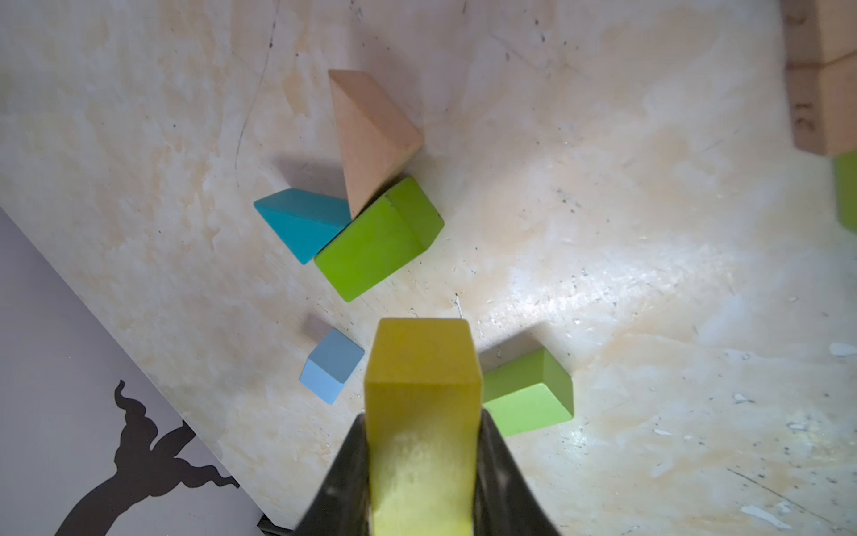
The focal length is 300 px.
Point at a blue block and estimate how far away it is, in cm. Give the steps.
Pixel: (305, 216)
Edge pixels: (278, 235), (325, 195)
Span in pixels = √((325 − 278)² + (235 − 195)²) = 62 px
Physical span ≈ 3.3 cm
Depth = focal length × physical span / span in pixels = 300 × 3.3 / 62 = 16.0 cm
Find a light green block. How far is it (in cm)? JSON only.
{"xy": [394, 231], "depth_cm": 13.3}
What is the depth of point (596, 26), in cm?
10.4
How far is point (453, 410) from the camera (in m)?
0.074
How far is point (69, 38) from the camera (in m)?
0.201
